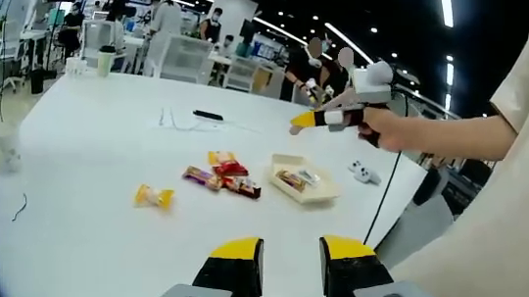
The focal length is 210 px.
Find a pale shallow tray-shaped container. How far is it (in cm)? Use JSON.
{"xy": [318, 196], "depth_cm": 50.0}
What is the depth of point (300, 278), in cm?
28.4
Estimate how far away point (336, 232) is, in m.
0.429
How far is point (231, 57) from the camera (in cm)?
324.0
